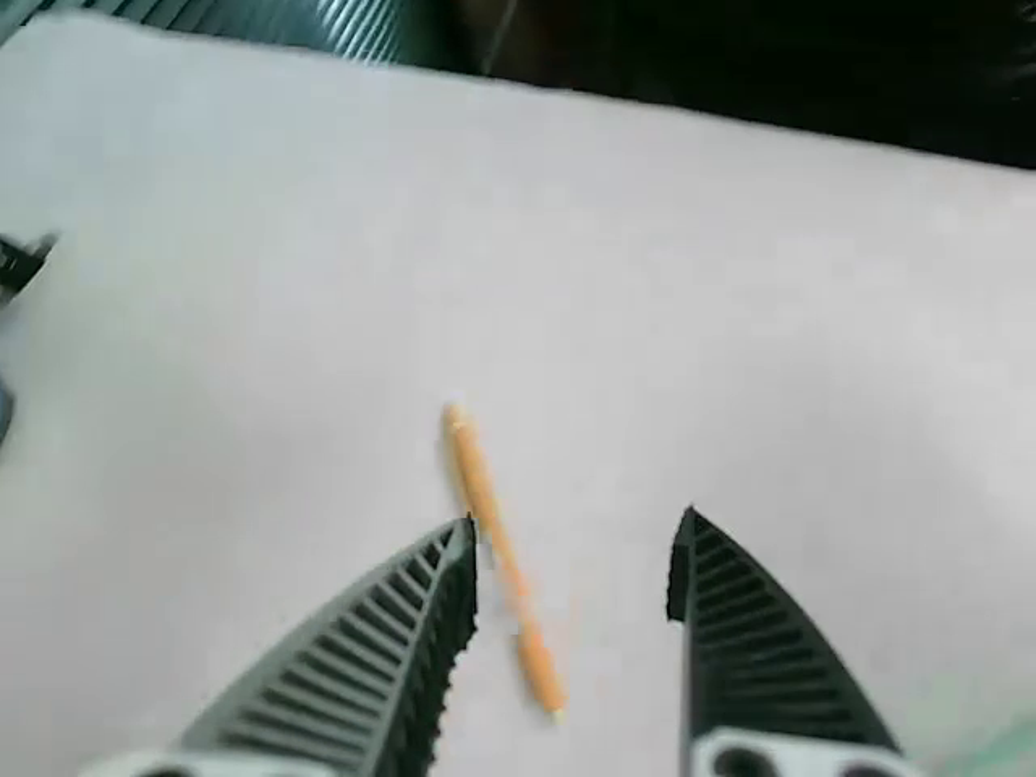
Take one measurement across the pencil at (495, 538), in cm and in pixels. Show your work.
Real span ~ 14.6 cm
Opposite edges: (449, 405), (557, 719)
Span in the image = sqrt((557 - 449)**2 + (719 - 405)**2) = 332 px
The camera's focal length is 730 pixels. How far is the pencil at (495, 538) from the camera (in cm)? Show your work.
Distance = focal length * real span / span in the image = 730 * 14.6 / 332 = 32.1 cm
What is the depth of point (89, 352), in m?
0.38
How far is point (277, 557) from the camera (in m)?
0.33
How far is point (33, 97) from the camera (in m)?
0.48
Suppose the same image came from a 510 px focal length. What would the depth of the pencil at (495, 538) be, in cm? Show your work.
Distance = focal length * real span / span in the image = 510 * 14.6 / 332 = 22.4 cm
